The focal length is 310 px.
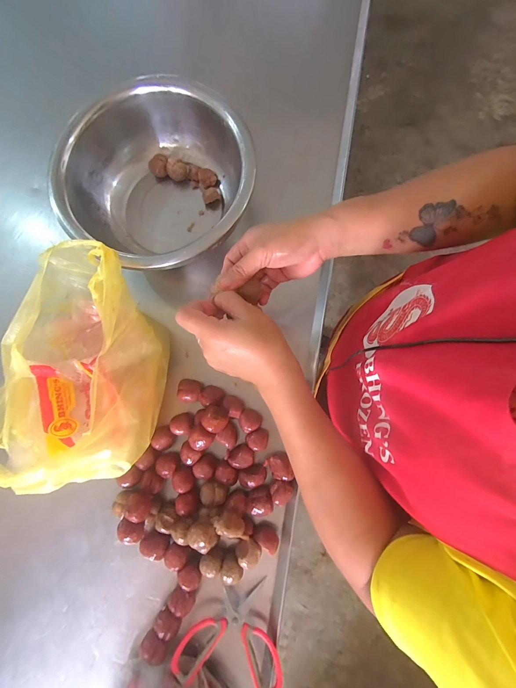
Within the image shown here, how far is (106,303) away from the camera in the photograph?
376 mm

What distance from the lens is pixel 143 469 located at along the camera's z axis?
1.481 ft

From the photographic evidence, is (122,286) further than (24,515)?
No

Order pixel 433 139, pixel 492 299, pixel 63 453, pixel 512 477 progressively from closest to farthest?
pixel 512 477 < pixel 492 299 < pixel 63 453 < pixel 433 139

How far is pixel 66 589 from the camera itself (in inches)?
17.45

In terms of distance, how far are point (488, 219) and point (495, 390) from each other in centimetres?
23.3

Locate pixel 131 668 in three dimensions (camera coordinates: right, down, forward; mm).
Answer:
(-165, 425, 406)

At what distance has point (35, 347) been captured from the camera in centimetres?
44.9

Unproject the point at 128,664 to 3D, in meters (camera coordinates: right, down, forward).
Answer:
(-0.172, 0.425, 0.412)

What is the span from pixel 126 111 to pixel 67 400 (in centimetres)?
43.0

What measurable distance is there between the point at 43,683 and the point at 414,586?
21.12 inches

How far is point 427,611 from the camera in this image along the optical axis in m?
0.204

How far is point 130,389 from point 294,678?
1328 millimetres

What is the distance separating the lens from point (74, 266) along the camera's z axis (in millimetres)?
392

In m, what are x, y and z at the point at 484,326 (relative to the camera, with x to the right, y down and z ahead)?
(0.145, -0.011, 0.200)

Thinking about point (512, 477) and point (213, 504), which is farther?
point (213, 504)

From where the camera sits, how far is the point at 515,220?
30.4cm

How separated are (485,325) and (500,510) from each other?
4.21 inches

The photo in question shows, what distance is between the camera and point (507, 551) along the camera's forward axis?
0.161 meters

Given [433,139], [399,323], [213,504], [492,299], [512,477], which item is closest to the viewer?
[512,477]

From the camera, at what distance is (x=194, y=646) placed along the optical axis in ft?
1.405

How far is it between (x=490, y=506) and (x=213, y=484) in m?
0.349

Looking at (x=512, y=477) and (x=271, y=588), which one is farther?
(x=271, y=588)
